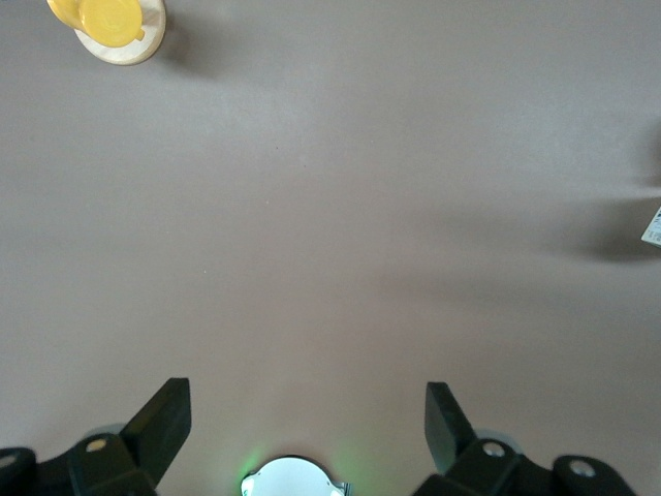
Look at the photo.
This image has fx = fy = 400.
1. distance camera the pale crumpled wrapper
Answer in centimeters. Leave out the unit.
Pale crumpled wrapper not visible.
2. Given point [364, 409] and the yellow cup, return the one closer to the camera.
yellow cup
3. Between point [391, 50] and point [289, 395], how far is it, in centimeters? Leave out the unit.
56.4
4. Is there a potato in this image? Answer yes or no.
No.
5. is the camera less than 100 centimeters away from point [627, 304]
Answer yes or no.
Yes.
